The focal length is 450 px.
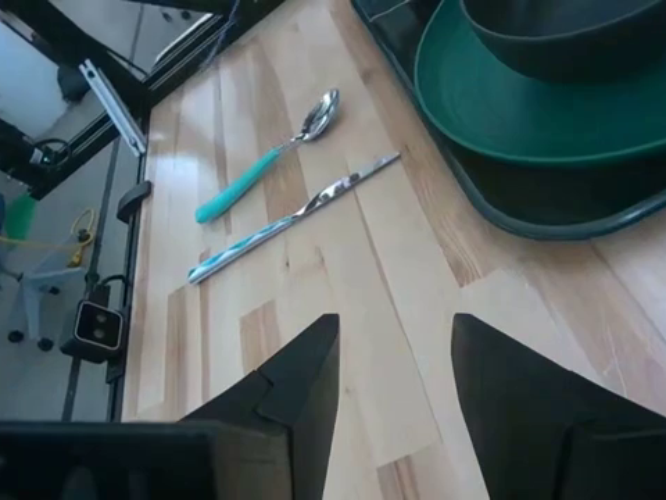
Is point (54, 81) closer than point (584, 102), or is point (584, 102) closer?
point (584, 102)

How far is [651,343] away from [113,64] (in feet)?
2.48

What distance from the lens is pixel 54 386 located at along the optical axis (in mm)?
2137

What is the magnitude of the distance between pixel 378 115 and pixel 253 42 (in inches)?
13.14

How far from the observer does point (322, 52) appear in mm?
522

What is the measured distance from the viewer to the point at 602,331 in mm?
224

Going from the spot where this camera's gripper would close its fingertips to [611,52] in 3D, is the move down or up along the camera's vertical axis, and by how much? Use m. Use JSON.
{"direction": "up", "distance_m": 0.121}

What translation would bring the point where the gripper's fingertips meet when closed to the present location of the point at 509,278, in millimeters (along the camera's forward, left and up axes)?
(157, -91, 2)

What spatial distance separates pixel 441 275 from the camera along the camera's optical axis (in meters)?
0.29

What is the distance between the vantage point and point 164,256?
0.50 m

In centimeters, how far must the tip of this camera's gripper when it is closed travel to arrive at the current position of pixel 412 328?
18.4

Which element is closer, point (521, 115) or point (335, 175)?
point (521, 115)

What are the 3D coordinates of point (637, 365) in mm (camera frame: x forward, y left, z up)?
(208, -147, -56)

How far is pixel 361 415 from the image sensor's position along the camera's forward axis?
277 mm

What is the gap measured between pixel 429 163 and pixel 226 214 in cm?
22.4

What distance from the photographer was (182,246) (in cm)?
48.8

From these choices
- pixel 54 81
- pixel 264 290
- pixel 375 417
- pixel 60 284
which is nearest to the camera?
pixel 375 417

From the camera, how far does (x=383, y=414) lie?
0.885ft

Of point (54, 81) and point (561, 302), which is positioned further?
point (54, 81)

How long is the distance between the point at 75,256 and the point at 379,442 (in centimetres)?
284.3

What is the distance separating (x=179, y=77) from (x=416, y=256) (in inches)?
22.70

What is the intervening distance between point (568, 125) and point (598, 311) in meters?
0.12

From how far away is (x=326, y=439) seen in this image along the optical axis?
3.31 inches

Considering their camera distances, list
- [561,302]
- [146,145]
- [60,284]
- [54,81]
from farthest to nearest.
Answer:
[54,81], [60,284], [146,145], [561,302]

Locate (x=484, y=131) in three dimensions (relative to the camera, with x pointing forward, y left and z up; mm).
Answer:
(307, -105, 82)

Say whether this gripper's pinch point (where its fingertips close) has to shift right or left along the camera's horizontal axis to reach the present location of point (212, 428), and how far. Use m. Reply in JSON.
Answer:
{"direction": "left", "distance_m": 0.025}

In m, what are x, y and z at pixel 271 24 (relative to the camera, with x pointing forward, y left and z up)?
(0.643, 0.087, 0.321)
